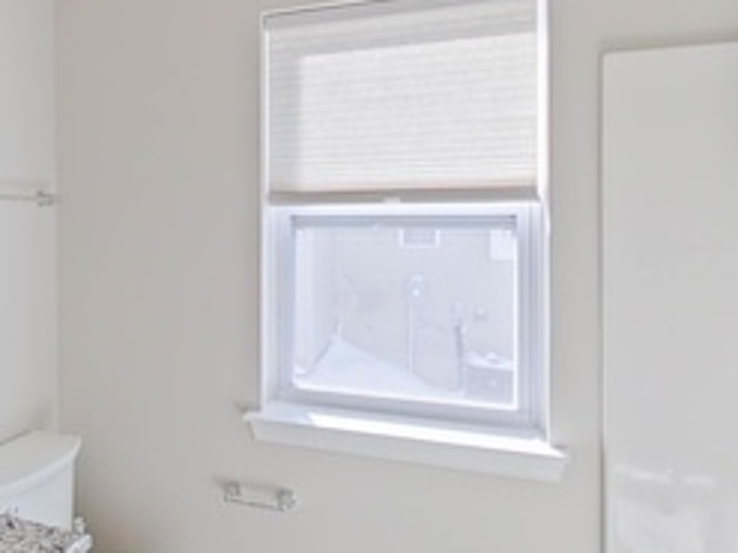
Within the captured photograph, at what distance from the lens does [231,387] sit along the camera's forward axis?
2.25 m

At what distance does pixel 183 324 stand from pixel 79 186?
59 cm

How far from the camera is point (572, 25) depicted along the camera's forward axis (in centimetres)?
206

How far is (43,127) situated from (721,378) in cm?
196

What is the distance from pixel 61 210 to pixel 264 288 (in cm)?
76

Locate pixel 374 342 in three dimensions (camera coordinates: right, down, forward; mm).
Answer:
(-22, 189, 2282)

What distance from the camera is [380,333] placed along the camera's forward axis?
228 cm

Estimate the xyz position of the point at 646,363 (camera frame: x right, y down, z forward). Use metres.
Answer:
(0.61, 0.20, 2.07)

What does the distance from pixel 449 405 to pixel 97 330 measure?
3.63ft

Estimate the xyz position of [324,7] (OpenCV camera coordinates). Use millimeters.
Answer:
(-152, -793, 2129)

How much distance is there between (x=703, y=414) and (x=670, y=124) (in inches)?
27.1

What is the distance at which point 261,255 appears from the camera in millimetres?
2202

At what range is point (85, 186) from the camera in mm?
2247

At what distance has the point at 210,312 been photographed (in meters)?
2.24

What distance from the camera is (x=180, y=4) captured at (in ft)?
7.11

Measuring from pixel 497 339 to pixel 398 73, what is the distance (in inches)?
31.2

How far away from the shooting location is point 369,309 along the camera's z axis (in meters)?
2.28

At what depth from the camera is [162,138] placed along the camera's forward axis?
2210 millimetres
